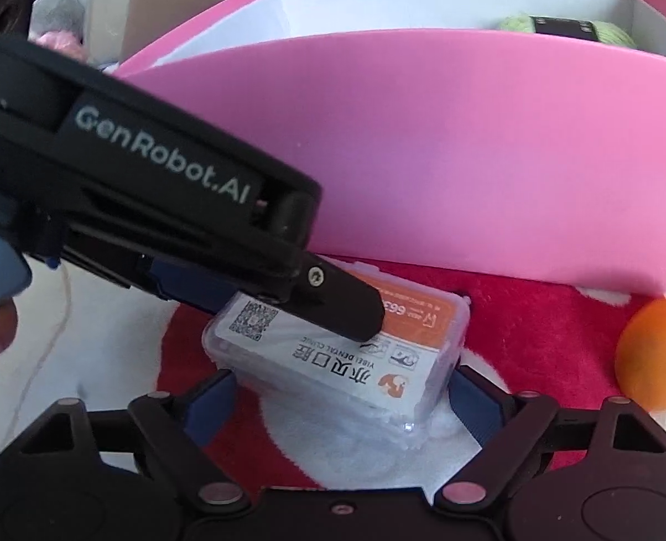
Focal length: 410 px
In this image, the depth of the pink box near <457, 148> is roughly 135 millimetres.
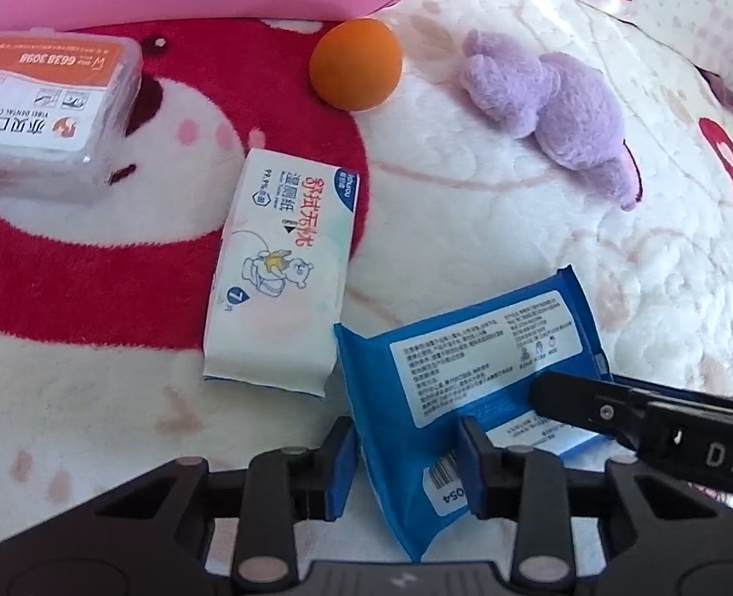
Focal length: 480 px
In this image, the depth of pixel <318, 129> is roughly 197 millimetres.
